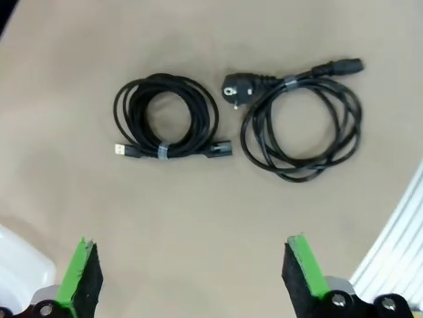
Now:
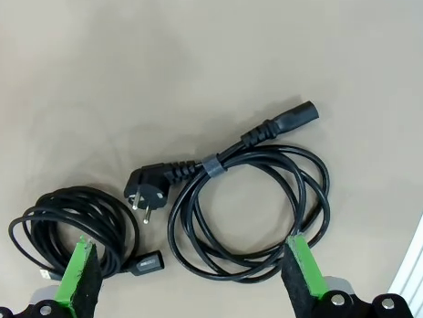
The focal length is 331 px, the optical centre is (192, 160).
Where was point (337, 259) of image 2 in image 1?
[358, 181]
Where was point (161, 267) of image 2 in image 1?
[230, 154]
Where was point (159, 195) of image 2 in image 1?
[249, 91]
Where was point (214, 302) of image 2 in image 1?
[260, 196]
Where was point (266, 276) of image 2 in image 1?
[307, 179]
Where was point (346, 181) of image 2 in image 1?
[373, 122]
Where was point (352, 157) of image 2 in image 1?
[379, 106]
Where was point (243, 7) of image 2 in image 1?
out of view
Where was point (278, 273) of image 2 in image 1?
[314, 181]
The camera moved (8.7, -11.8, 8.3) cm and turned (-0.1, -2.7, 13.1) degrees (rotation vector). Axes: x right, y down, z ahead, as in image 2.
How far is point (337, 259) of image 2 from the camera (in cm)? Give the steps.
In image 1: (358, 181)
Lens distortion: too large to triangulate
Depth by eye ~ 28.3 cm
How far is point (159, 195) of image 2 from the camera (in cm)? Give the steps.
In image 1: (249, 91)
Lens distortion: small
Corrected for the turn = (249, 91) rotated by (0.1, 2.7, -13.1) degrees = (248, 77)
Parallax in y = 77 - 195 = -118 px
Pixels from centre = 77 - 160 = -83 px
Depth = (focal length * move down - pixels from centre * move ahead) / parallax = (331 * (-11.8) - (-83) * 8.3) / (-118) = (-3905.8 - (-688.9)) / (-118) = -3216.9 / (-118) = 27.3 cm
